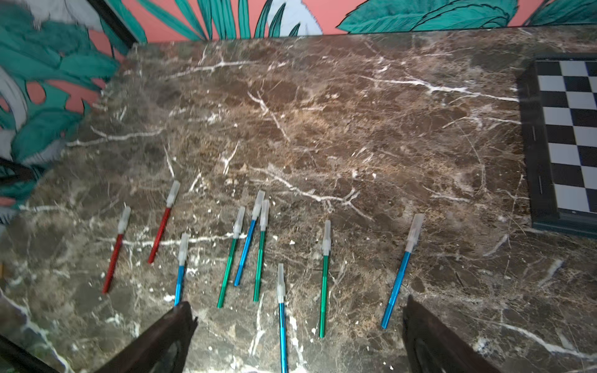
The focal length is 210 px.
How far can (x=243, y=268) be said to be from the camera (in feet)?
1.046

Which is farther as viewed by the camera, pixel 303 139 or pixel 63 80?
pixel 63 80

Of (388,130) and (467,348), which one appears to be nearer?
(467,348)

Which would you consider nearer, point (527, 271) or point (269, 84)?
point (527, 271)

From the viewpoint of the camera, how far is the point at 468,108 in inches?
13.66

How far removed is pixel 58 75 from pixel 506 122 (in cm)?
98.2

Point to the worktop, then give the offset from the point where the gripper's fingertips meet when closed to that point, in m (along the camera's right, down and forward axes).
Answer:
[355, 113], offset (0.112, -0.185, 0.292)

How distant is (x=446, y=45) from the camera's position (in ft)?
1.327

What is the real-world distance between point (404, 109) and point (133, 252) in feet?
1.761

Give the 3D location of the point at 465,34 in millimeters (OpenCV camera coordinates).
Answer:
(331, -285, 404)

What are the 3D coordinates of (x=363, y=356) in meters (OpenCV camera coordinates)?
(0.083, 0.186, 0.252)

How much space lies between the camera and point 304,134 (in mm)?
393

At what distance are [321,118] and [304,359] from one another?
14.01 inches

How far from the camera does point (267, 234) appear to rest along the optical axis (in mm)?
335

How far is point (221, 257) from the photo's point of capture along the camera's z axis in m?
0.335

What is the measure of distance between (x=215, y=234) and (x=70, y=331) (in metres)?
0.273

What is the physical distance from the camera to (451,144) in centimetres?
33.0

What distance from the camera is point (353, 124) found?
38.0 centimetres
